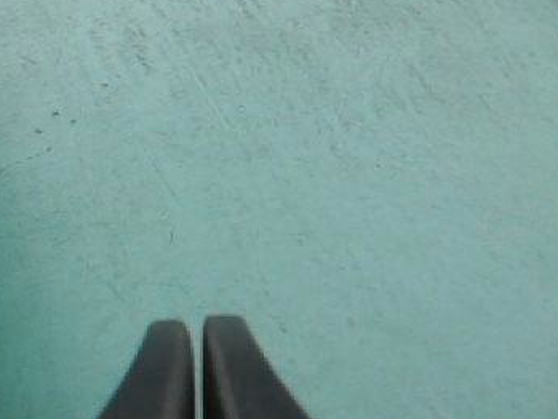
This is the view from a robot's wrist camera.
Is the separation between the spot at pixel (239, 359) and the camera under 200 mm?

Yes

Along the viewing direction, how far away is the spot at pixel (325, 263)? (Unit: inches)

It's 12.8 in away.

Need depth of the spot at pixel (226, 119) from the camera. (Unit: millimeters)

Its depth is about 373 mm.

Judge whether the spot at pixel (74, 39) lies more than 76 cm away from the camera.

No

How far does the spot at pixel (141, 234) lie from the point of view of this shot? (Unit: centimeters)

The depth is 32.7 cm.

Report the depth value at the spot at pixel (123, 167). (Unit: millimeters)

Roughly 350 mm.

